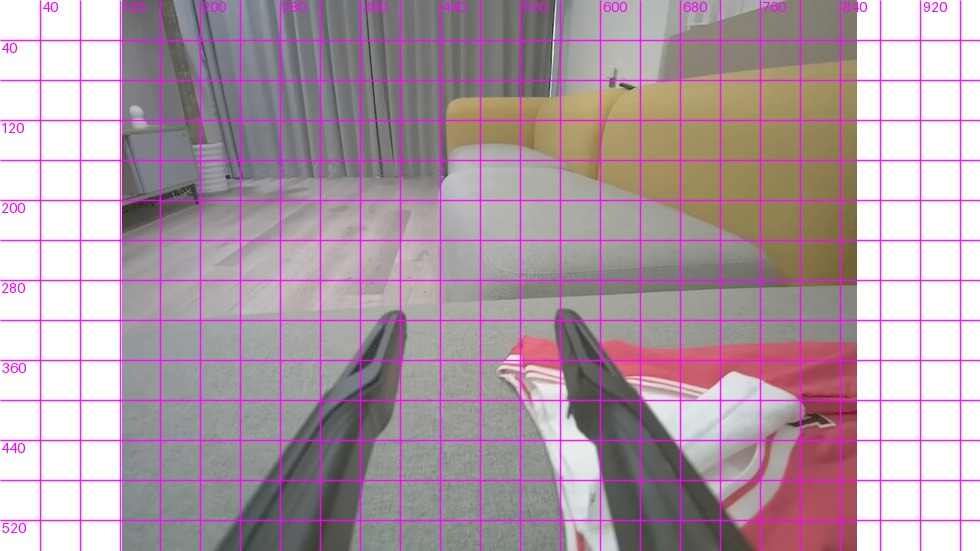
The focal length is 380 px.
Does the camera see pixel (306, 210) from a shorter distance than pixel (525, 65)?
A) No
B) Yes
B) Yes
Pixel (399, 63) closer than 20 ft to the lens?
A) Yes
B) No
A) Yes
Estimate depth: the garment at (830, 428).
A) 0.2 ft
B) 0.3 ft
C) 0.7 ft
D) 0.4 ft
C) 0.7 ft
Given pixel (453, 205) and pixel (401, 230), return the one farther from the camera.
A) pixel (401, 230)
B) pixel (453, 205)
A) pixel (401, 230)
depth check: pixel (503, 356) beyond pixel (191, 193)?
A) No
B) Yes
A) No
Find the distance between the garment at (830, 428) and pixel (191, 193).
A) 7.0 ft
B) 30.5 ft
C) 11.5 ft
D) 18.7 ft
C) 11.5 ft
